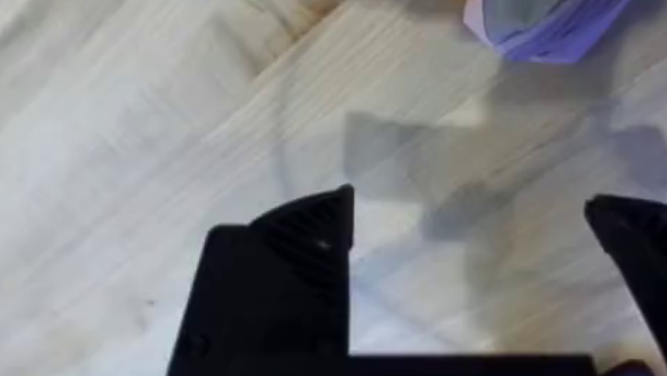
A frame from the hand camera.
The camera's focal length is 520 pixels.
How much distance separates the camera from the spot at pixel <524, 285> in inches? -> Roughly 12.9 inches
What depth does the camera see the spot at pixel <36, 130> at in inches? -> Roughly 15.1 inches
The spot at pixel <152, 160> or the spot at pixel <627, 161>: which one is farther away from the camera? -> The spot at pixel <152, 160>
Estimate the camera's range to the spot at pixel <132, 348>. Measure in inches. -> Roughly 16.1 inches
How far off is the spot at pixel <152, 160> from the spot at pixel <273, 157> in inches? -> Roughly 3.5 inches
How far is the spot at pixel <273, 157> from where the picture was taken in inches? -> Roughly 13.6 inches
